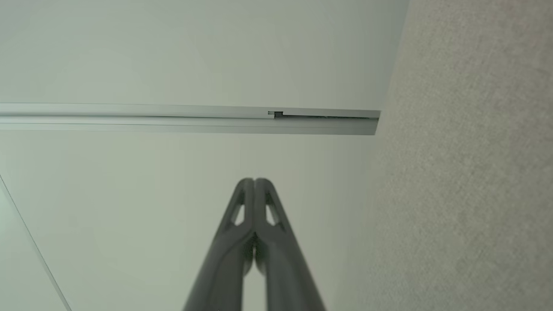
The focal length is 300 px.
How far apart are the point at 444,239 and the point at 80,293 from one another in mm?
1292

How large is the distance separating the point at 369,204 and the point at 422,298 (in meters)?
0.161

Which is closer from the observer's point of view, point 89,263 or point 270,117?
point 270,117

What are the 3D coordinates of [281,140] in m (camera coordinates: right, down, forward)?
(0.012, -0.037, 0.736)

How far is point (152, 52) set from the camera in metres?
0.617

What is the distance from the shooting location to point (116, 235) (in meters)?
0.890

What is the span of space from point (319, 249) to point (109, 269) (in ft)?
2.400

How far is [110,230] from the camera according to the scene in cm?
87.9

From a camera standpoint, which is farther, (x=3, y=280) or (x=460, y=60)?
(x=3, y=280)

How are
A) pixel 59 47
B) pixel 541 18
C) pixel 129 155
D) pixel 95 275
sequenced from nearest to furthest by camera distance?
1. pixel 541 18
2. pixel 59 47
3. pixel 129 155
4. pixel 95 275

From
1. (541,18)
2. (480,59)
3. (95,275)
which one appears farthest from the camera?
(95,275)

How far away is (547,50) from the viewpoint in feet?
0.505

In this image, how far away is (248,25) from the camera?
59.7 centimetres

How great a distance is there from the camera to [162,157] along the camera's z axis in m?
0.750

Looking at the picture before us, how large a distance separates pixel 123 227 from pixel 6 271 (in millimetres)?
579

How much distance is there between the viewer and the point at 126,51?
613 mm

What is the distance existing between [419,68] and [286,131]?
17.63 inches

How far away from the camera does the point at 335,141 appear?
2.423ft

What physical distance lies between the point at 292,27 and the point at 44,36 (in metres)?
0.520

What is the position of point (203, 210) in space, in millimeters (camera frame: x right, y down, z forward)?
(-214, 160, 842)

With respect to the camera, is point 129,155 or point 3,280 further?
point 3,280

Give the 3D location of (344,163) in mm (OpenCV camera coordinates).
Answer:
(174, 21, 768)

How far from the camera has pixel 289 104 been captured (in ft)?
2.260
